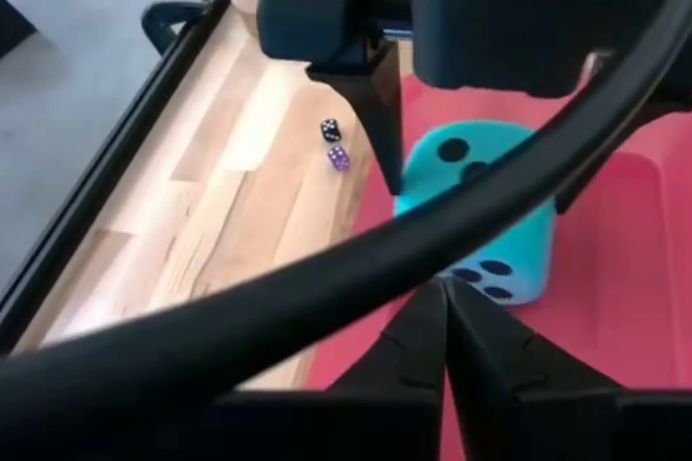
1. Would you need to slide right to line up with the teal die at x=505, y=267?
Yes
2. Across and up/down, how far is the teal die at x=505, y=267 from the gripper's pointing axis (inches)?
Right by 1.5 in, down by 1.6 in
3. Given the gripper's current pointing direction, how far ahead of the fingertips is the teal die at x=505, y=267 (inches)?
Approx. 3.7 in
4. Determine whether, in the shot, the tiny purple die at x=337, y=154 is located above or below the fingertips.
Above
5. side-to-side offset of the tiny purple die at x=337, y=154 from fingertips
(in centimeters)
Left by 6.3 cm
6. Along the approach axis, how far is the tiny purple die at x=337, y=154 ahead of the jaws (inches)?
Approx. 9.8 in
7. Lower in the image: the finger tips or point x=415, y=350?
Point x=415, y=350
